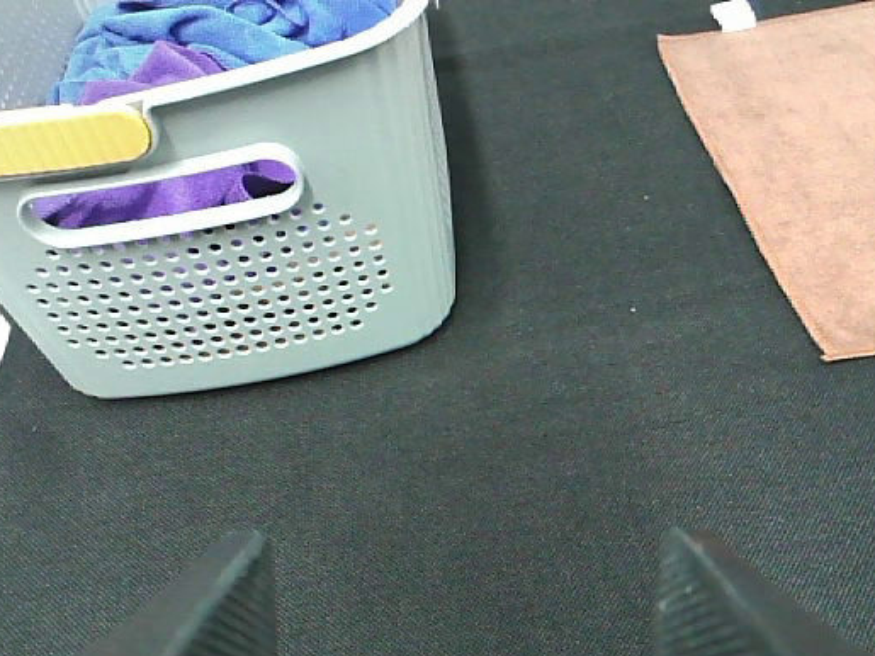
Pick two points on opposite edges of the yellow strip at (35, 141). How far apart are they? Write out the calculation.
Actual size ≈ 2.5 cm
Endpoints: (32, 109), (38, 174)
Size in pixels = √((38 - 32)² + (174 - 109)²) = 65 px
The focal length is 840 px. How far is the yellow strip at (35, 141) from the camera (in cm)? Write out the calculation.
Distance from the camera = focal length · actual size / size in pixels = 840 · 2.5 / 65 = 32.3 cm
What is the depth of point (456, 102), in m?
0.63
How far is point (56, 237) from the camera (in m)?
0.38
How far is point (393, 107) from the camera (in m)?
0.36
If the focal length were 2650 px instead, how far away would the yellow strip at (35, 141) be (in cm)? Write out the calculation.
Distance from the camera = focal length · actual size / size in pixels = 2650 · 2.5 / 65 = 101.9 cm
